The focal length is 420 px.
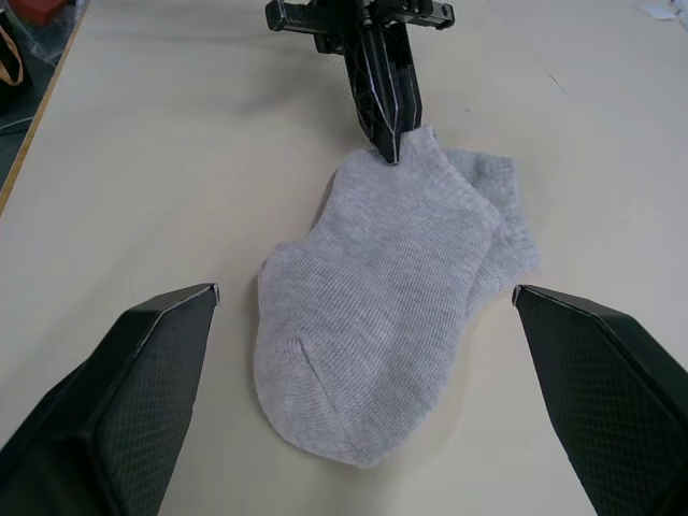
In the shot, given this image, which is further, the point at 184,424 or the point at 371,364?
the point at 371,364

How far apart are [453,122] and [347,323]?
18.7 centimetres

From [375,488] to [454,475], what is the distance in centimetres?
2.7

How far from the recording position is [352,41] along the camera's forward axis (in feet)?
0.733

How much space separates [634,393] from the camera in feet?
0.206

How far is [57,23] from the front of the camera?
3.329 feet

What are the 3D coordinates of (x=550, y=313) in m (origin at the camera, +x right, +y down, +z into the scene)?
(0.043, 0.012, 0.088)

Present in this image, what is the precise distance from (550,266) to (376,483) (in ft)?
0.450

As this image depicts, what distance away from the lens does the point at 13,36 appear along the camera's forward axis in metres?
0.912

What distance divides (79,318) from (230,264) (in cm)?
5.9

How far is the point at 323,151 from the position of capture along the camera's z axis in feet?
0.777

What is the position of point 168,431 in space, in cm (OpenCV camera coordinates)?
(-3.1, 3.1, 7.3)

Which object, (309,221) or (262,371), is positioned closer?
(262,371)

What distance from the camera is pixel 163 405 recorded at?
72 mm

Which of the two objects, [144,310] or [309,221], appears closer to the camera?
[144,310]

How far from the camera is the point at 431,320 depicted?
16.2cm

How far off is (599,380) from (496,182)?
182 millimetres

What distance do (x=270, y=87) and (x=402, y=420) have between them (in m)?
0.218

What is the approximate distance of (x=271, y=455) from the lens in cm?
13.3

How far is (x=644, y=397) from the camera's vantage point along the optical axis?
2.40 inches

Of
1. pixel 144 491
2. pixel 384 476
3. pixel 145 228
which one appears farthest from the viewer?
pixel 145 228

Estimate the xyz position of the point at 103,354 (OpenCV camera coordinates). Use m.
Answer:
(-0.037, 0.015, 0.064)

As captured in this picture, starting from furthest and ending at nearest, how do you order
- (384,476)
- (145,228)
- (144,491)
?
1. (145,228)
2. (384,476)
3. (144,491)
